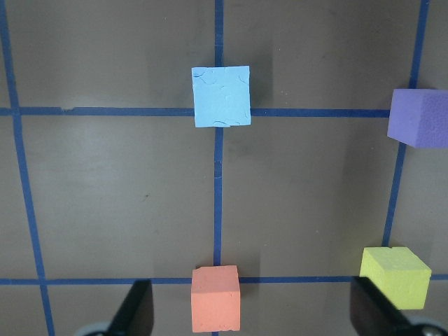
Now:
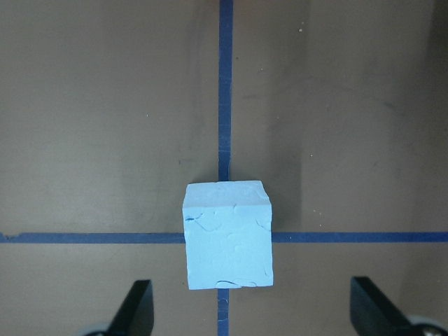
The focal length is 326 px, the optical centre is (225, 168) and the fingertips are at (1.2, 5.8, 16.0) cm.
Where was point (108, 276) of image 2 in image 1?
[136, 140]
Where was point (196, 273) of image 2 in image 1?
[200, 115]
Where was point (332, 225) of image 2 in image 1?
[294, 103]
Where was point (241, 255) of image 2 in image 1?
[229, 102]
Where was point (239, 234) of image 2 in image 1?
[228, 87]
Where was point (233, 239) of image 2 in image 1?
[224, 91]
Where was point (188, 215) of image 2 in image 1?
[195, 73]
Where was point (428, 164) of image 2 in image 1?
[361, 57]
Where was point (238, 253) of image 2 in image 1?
[227, 100]
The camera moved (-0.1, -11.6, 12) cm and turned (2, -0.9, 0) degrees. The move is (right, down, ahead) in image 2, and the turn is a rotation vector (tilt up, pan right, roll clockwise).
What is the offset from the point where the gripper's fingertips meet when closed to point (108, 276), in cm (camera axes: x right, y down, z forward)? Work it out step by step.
Same point in image 1: (136, 140)
Lens distortion: small
With the camera's turn undone = (136, 140) rotated by (-2, 0.9, 0) degrees = (142, 152)
Parallax in y = 152 - 276 = -124 px
Pixels from centre = 152 - 168 = -16 px
Depth = (focal length × move down - pixels from centre × move ahead) / parallax = (326 × (-11.6) - (-16) × 12) / (-124) = (-3781.6 - (-192)) / (-124) = -3589.6 / (-124) = 28.9 cm
Right of the camera = (x - centre x) × depth / focal length = (108 - 225) × 28.9 / 326 = -10.4 cm
Down from the camera = (y - centre y) × depth / focal length = (276 - 168) × 28.9 / 326 = 9.6 cm
Offset = (right, down, depth) - fingertips = (-10.4, 9.6, 28.9) - (1.2, 5.8, 16.0) = (-11.6, 3.8, 12.9) cm
Would closing now pinch that exact spot? no
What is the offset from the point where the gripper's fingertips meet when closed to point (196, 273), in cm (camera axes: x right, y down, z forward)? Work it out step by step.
Same point in image 1: (200, 115)
Lens distortion: small
With the camera's turn undone = (200, 115) rotated by (-2, 0.9, 0) degrees = (205, 127)
Parallax in y = 127 - 273 = -146 px
Pixels from centre = 127 - 168 = -41 px
Depth = (focal length × move down - pixels from centre × move ahead) / parallax = (326 × (-11.6) - (-41) × 12) / (-146) = (-3781.6 - (-492)) / (-146) = -3289.6 / (-146) = 22.5 cm
Right of the camera = (x - centre x) × depth / focal length = (196 - 225) × 22.5 / 326 = -2.0 cm
Down from the camera = (y - centre y) × depth / focal length = (273 - 168) × 22.5 / 326 = 7.2 cm
Offset = (right, down, depth) - fingertips = (-2.0, 7.2, 22.5) - (1.2, 5.8, 16.0) = (-3.2, 1.4, 6.5) cm
Would closing now pinch that exact spot? no
